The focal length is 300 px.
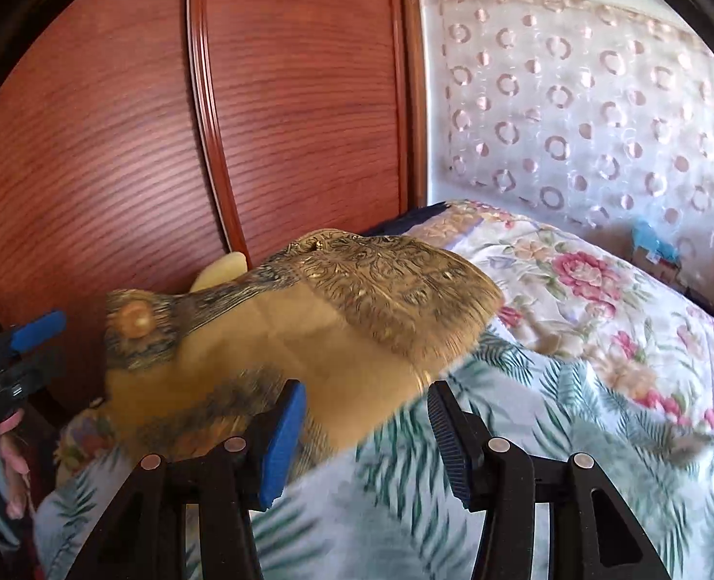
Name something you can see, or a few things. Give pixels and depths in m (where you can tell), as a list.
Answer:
- floral quilt (587,292): 0.588 m
- palm-leaf sheet (518,438)

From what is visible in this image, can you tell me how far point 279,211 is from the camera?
0.69 m

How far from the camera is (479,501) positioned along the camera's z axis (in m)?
0.06

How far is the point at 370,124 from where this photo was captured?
77.9 centimetres

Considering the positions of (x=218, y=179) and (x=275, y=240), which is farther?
(x=275, y=240)

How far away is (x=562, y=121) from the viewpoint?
1.03 metres

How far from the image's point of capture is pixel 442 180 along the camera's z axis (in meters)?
1.71

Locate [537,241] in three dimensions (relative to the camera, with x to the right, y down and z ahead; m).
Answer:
(0.547, -0.158, 0.797)

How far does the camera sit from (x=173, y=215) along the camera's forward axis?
50.9 centimetres

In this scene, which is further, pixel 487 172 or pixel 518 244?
pixel 487 172

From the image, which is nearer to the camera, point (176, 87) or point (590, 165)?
point (176, 87)

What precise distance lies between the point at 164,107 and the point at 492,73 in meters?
1.50

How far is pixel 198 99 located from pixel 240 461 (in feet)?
2.05

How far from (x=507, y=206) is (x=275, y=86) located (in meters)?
1.37

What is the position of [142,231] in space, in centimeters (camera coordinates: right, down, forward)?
(-41.7, -12.2, 47.2)

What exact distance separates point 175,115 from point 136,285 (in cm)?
34.5

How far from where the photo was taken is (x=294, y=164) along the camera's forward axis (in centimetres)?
66.8

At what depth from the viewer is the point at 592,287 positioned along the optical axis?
604 millimetres
